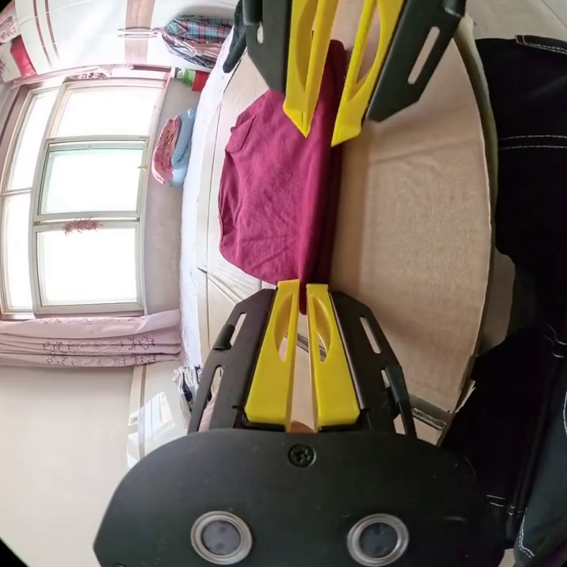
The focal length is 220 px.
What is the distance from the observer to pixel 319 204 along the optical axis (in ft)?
0.84

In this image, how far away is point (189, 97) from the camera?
3.09m

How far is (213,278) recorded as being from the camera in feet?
3.15

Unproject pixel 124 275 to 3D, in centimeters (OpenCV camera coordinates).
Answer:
(-294.8, -15.6, 354.3)

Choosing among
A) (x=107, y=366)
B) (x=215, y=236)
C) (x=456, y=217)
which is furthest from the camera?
(x=107, y=366)

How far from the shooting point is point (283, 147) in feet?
1.04

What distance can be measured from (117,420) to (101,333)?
150.5cm

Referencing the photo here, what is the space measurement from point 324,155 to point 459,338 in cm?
24.3

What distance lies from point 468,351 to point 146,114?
547.3 centimetres

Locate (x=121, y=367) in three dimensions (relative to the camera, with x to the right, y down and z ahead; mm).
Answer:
(-2863, 1453, 3162)

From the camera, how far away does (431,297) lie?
0.17 m

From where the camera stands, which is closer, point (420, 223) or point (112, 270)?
point (420, 223)

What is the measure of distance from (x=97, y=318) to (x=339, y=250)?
426.3 centimetres

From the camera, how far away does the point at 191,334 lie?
90.88 inches

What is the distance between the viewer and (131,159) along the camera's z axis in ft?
10.82

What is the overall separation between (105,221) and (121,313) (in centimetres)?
170.3

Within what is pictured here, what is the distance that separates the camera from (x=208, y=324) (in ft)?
3.91

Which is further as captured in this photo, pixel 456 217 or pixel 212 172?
pixel 212 172

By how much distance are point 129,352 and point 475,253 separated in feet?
14.05

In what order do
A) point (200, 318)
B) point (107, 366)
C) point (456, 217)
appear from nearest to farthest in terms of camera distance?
point (456, 217), point (200, 318), point (107, 366)

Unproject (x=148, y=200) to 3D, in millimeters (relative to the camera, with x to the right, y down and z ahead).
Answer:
(-2310, -1397, 3281)

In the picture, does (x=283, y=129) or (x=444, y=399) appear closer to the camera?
(x=444, y=399)

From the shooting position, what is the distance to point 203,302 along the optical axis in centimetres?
129.0
